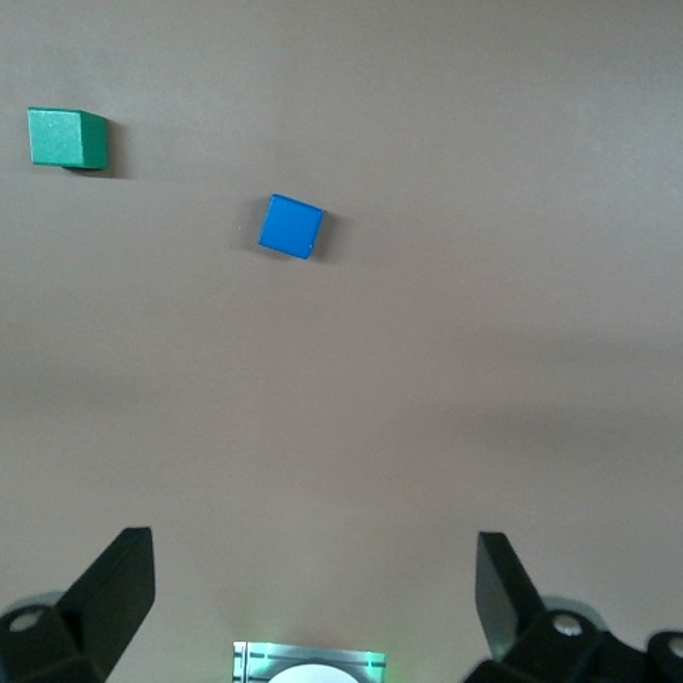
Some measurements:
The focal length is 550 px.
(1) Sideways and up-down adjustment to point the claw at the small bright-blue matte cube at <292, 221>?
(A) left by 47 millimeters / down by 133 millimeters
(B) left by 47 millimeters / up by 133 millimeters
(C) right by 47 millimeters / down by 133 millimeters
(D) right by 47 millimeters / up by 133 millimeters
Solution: B
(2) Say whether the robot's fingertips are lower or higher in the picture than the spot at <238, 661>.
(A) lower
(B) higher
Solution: B
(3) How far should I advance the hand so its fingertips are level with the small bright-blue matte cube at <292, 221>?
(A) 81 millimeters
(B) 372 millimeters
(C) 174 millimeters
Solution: B
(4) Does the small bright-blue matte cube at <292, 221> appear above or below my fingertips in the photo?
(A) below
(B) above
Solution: B
